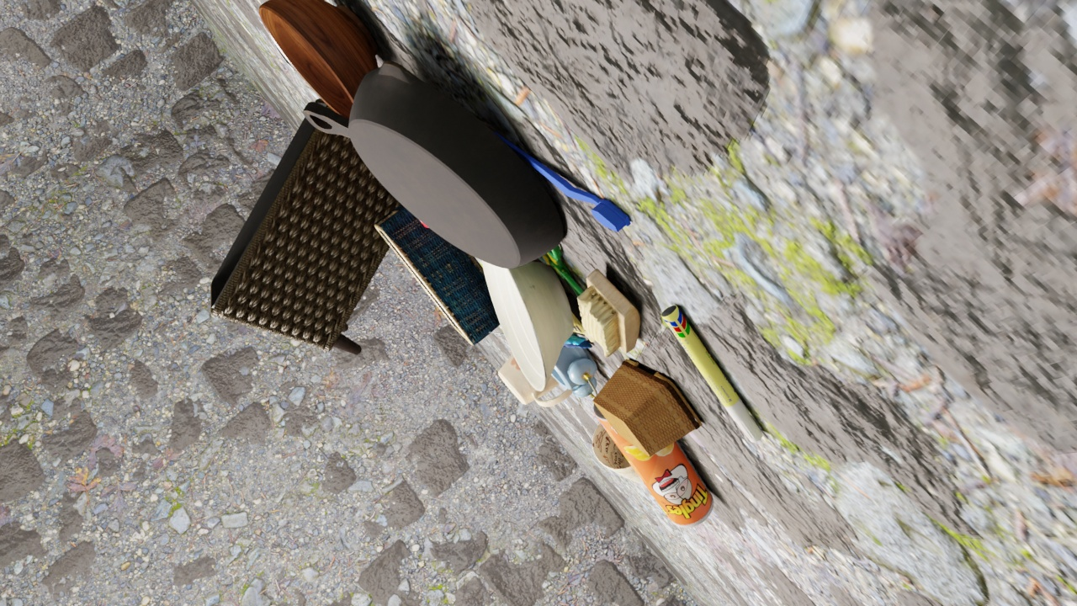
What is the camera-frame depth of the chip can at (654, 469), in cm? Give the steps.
Edge pixels: (594, 405), (682, 525)
Real size across the view ≈ 17.9 cm
Size in the image = √((682 - 594)² + (525 - 405)²) = 149 px
Focal length ≈ 770 px
Distance = focal length · real size / size in the image = 770 · 17.9 / 149 = 92.5 cm
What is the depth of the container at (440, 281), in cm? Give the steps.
Edge pixels: (397, 209), (493, 329)
Real size across the view ≈ 20.0 cm
Size in the image = √((493 - 397)² + (329 - 209)²) = 154 px
Distance = focal length · real size / size in the image = 770 · 20.0 / 154 = 100.0 cm
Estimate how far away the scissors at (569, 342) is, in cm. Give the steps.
Edge pixels: (495, 333), (592, 344)
Real size across the view ≈ 12.0 cm
Size in the image = √((592 - 495)² + (344 - 333)²) = 98 px
Distance = focal length · real size / size in the image = 770 · 12.0 / 98 = 94.3 cm
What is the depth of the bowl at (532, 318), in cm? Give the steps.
Edge pixels: (493, 264), (536, 391)
Real size across the view ≈ 14.8 cm
Size in the image = √((536 - 493)² + (391 - 264)²) = 134 px
Distance = focal length · real size / size in the image = 770 · 14.8 / 134 = 85.0 cm
